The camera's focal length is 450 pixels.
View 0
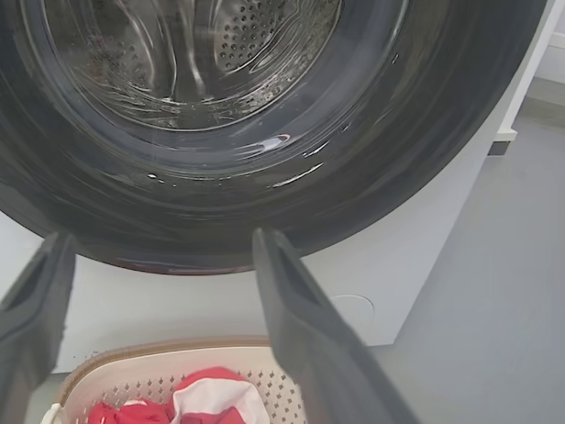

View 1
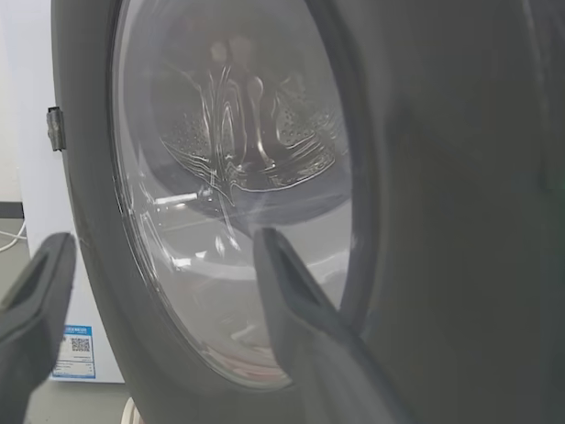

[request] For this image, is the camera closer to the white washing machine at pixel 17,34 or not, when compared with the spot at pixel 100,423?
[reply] yes
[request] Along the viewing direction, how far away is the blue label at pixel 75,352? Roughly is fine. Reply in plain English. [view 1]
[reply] Measured from the camera, the blue label at pixel 75,352 is 63 cm away.
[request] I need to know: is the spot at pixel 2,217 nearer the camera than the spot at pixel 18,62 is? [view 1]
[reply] no
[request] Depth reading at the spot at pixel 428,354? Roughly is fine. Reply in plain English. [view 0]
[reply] The spot at pixel 428,354 sits 74 cm from the camera.
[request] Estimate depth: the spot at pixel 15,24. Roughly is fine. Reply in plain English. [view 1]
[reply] The estimated depth of the spot at pixel 15,24 from the camera is 41 cm.
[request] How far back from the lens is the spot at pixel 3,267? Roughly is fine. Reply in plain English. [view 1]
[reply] The spot at pixel 3,267 is at a depth of 93 cm.
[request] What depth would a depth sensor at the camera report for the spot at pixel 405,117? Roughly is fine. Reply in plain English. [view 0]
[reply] Relative to the camera, the spot at pixel 405,117 sits at a depth of 42 cm.
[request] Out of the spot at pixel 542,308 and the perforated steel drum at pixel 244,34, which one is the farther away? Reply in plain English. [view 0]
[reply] Comparing the spot at pixel 542,308 with the perforated steel drum at pixel 244,34, the object at greater depth is the spot at pixel 542,308.
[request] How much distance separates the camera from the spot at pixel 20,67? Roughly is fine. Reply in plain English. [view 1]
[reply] The scene depth at the spot at pixel 20,67 is 43 cm.
